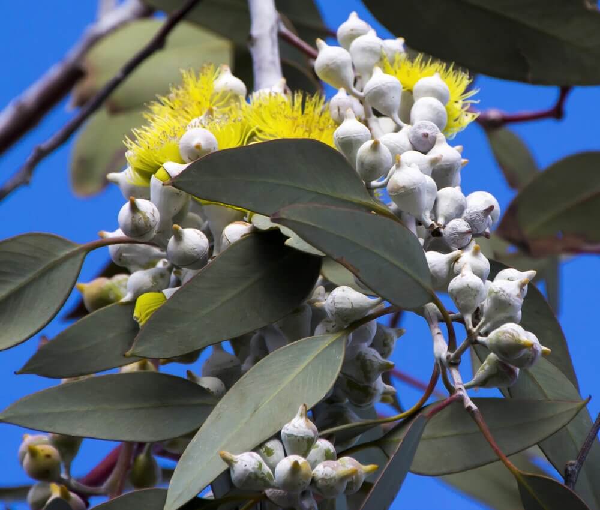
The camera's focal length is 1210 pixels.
- Is the yellow blossom head at 447,75 at a shallower depth than the cluster of white buds at 297,467?
(1) No
(2) Yes
- (1)
- From this vantage point, how far off is the yellow flower at 291,117?
(1) 2.6 inches
(2) 5.0 inches
(3) 9.5 inches
(4) 17.9 inches
- (4)
- Distance, the cluster of white buds at 297,467 to the yellow flower at 291,117?
(1) 5.6 inches
(2) 2.7 inches
- (1)
- Need depth of the glossy green leaf at 275,176 from the camera.
(1) 7.9 inches
(2) 15.7 inches
- (2)
- From the yellow blossom head at 447,75, how far is pixel 302,221?
(1) 25.8 inches
(2) 12.7 inches
(3) 52.4 inches
(4) 6.2 inches
- (4)
- Seen from the camera, which is farther off, pixel 349,60 or pixel 494,342?
(1) pixel 494,342
(2) pixel 349,60
- (2)
- Is pixel 302,221 set back farther from the camera than the gum nut at 384,94?
(1) No
(2) Yes
- (1)
- How much distance separates the camera from pixel 303,429?
(1) 14.8 inches
(2) 8.0 inches
(3) 27.4 inches
- (1)
